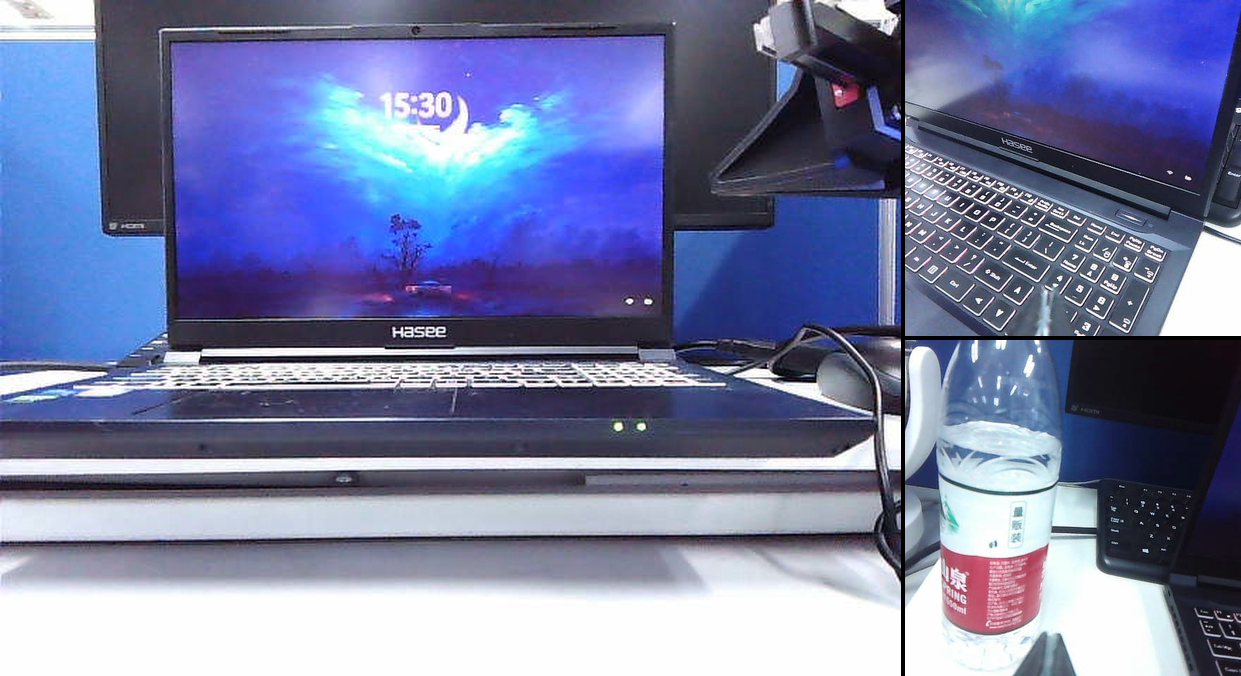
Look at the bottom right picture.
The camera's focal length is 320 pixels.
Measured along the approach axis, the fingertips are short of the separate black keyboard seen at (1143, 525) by 9in.
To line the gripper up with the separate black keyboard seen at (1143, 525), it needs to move 3in to the right.
